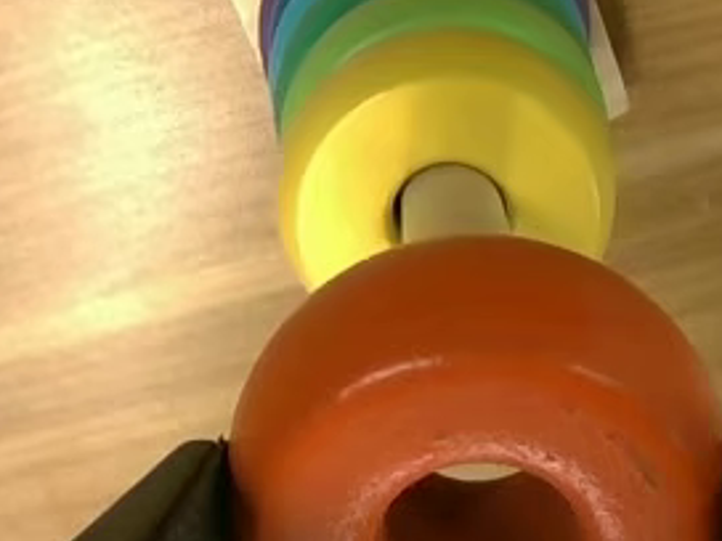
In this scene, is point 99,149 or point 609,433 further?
point 99,149

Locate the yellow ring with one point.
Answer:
(351,163)

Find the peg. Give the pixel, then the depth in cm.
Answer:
(449,202), 14.4 cm

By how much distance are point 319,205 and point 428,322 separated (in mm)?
79

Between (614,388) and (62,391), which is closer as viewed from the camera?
(614,388)

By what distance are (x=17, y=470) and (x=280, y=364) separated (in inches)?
10.88

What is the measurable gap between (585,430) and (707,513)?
0.034 feet

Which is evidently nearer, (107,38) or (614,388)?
(614,388)

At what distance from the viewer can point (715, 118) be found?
28.2cm

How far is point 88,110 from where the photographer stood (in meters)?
0.29

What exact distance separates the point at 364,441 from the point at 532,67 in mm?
89

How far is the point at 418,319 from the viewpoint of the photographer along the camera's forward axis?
3.19 inches

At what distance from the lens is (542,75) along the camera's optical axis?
0.15m

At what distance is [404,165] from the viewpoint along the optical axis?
0.506 ft

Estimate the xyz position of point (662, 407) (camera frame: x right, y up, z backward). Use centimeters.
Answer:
(2.4, -1.1, -8.2)

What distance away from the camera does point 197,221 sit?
301mm

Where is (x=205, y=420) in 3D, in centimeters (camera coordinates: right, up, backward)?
(-4.6, -4.4, -33.1)

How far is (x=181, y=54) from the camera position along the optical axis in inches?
10.98

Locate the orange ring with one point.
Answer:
(481,332)

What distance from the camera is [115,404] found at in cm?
32.9
